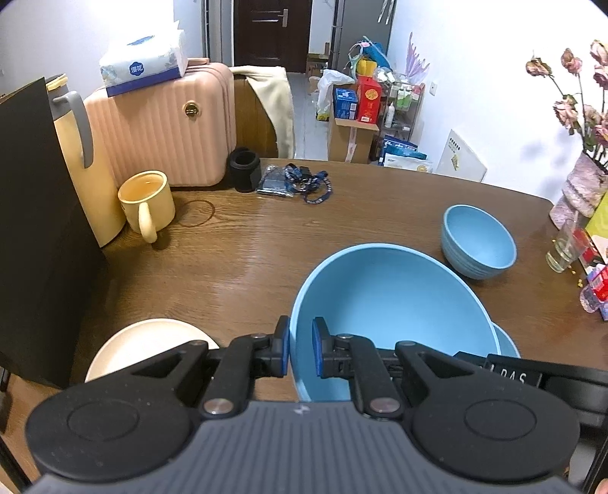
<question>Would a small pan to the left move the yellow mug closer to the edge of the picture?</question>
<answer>no</answer>
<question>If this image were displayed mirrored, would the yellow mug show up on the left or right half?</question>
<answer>right</answer>
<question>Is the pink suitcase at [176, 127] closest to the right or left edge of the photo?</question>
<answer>left</answer>
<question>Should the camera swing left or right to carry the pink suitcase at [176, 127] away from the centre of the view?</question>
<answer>right</answer>
